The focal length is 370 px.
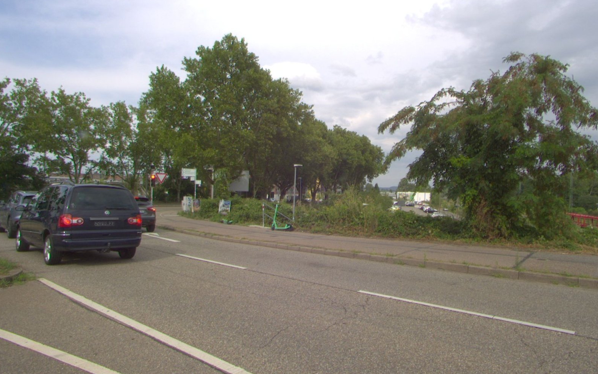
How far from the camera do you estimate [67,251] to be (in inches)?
332

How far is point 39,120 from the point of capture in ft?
149

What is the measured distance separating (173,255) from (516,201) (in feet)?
32.6

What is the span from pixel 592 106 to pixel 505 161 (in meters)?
2.49

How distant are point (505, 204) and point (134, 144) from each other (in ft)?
200

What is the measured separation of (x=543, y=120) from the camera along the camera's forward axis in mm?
12110

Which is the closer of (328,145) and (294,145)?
(294,145)

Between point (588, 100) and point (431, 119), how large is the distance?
4040 mm

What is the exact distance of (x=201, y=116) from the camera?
43.9 m

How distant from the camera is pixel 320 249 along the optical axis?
1095 centimetres

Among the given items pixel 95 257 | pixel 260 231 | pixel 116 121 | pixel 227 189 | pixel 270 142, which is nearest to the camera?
pixel 95 257

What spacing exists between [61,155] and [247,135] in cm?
3090

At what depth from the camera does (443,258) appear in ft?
29.5

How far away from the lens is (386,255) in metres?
9.57

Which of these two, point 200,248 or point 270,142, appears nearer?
point 200,248

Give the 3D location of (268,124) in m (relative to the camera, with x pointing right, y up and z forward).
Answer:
(-3.77, 7.36, 46.02)

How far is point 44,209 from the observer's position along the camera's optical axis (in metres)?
8.55

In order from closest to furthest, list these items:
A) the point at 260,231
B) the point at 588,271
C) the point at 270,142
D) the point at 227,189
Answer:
1. the point at 588,271
2. the point at 260,231
3. the point at 227,189
4. the point at 270,142

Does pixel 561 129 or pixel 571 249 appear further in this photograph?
pixel 561 129

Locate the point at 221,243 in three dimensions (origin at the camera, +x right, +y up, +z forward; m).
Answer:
(-2.76, -1.92, 13.37)

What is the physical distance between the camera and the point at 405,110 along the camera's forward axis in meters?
13.8

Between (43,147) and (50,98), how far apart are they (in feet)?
33.0

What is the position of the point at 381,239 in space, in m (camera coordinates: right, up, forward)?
(2.97, -1.81, 13.28)
